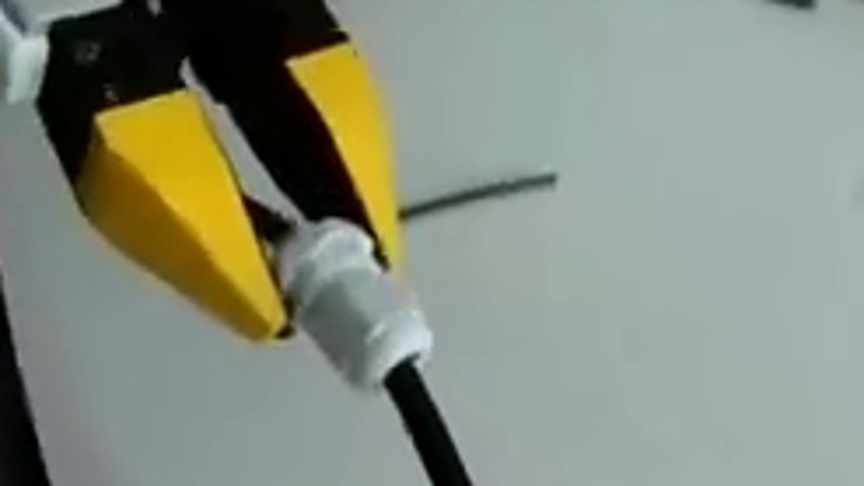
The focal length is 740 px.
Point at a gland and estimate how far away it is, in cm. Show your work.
Location: (344, 298)
Edge pixels: (307, 334), (387, 272)
Apparent size = sqrt((387 - 307)**2 + (334 - 272)**2) = 101 px
Physical size ~ 1.8 cm
Distance = focal length * physical size / apparent size = 740 * 1.8 / 101 = 13.2 cm
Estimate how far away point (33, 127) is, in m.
0.413
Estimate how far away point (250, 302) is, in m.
0.121
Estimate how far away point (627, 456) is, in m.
0.319
